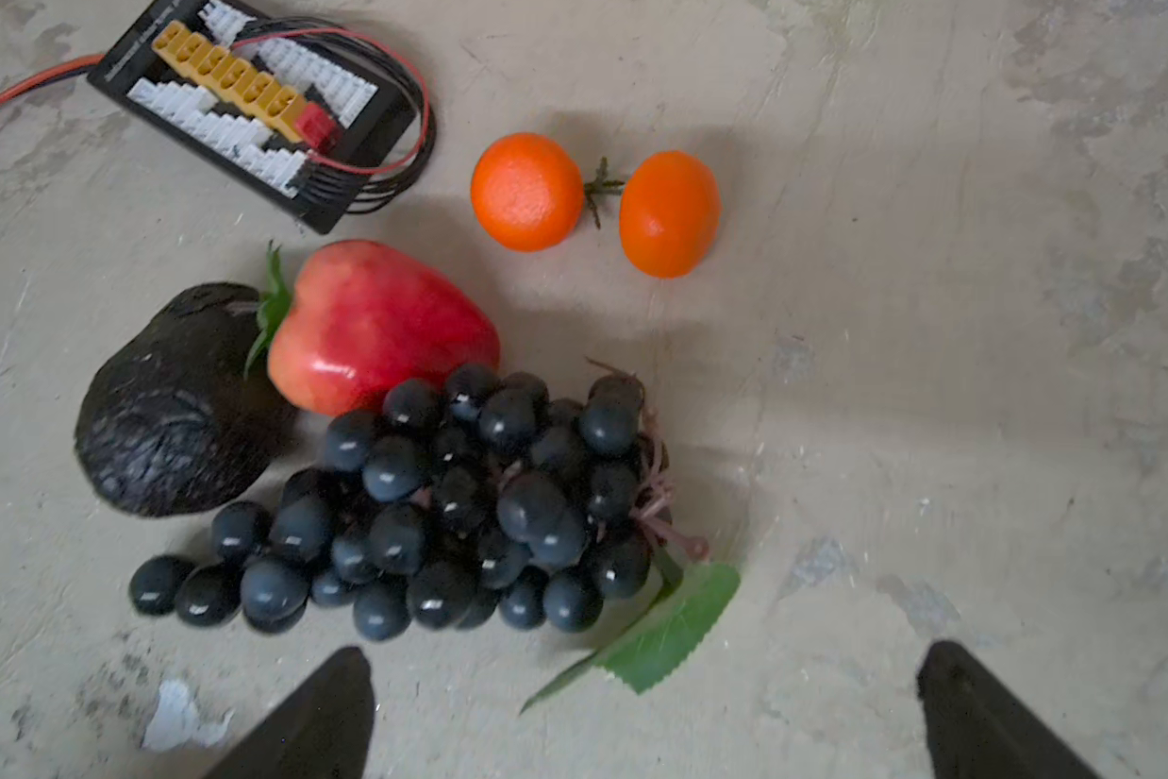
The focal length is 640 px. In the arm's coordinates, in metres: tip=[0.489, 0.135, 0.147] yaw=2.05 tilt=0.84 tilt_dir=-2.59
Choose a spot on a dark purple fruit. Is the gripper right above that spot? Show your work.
Dark purple fruit: pixel (156, 581)
Where the gripper would land: (671, 634)
Offset right in the picture ≈ -0.165 m
Offset up in the picture ≈ 0.015 m
Picture right, in the arm's axes = (cos(yaw), sin(yaw)) = (cos(2.05), sin(2.05)) = (-0.461, 0.887)
Picture up, in the arm's axes = (-sin(yaw), cos(yaw)) = (-0.887, -0.461)
Move = offset right × picture right + offset up × picture up = -0.165 × (-0.461, 0.887) + 0.015 × (-0.887, -0.461) = (0.063, -0.153) m
Goal = tip + move = (0.489, 0.135) + (0.063, -0.153) = (0.552, -0.018) m
Length of the move = √(0.063² + (-0.153)²) = 0.165 m
Lined up (within 0.02 m)? 0.165 ≥ 0.02, so no
